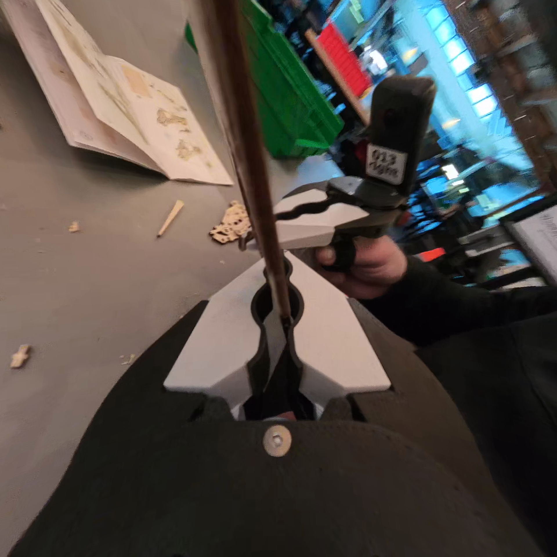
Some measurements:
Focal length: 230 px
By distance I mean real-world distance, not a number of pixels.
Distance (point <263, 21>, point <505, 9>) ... 651cm.
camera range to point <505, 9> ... 394cm.
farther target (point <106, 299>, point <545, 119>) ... Point <545, 119>.
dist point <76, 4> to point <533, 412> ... 57cm.
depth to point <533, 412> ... 16cm.
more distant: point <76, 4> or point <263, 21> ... Point <263, 21>.
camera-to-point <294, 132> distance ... 40cm.
